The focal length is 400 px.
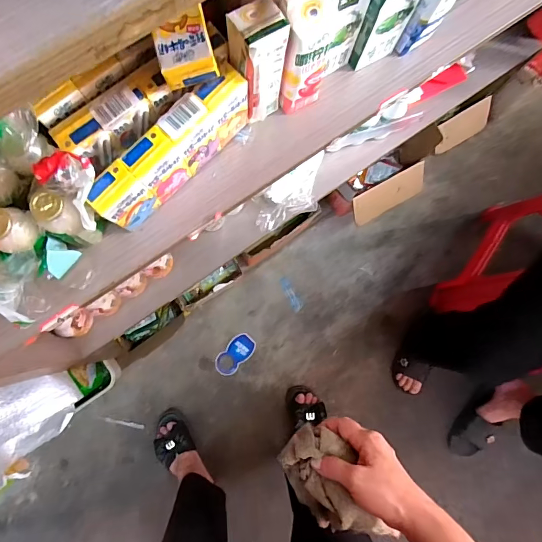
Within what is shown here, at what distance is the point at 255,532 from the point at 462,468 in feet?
2.11

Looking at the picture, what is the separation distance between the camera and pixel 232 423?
1.10m

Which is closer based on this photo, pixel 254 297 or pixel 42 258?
pixel 42 258

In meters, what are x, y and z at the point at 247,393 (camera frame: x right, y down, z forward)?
(-0.067, 0.345, 1.116)

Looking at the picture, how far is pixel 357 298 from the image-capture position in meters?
1.19

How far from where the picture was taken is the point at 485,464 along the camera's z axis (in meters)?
1.21

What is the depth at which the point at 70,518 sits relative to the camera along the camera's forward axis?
1.10 m

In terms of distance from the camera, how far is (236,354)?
1.13 m

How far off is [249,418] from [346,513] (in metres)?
0.75

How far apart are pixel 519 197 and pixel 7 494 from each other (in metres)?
1.73

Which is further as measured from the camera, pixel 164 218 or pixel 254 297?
pixel 254 297

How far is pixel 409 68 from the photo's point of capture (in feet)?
1.66

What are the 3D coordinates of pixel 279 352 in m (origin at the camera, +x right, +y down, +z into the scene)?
(0.025, 0.231, 1.128)

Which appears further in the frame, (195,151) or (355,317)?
(355,317)

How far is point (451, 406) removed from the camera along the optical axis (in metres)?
1.22

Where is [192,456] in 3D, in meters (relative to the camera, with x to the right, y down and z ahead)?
(-0.206, 0.486, 1.032)

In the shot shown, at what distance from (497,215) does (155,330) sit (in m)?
0.96

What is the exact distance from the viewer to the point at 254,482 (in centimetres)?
110.9

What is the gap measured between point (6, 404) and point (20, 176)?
1.297 feet

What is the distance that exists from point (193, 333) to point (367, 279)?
534mm

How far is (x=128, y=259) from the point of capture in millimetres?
454

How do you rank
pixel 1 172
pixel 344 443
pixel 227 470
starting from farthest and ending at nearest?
1. pixel 227 470
2. pixel 344 443
3. pixel 1 172

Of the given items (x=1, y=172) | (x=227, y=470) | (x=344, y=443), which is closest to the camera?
(x=1, y=172)
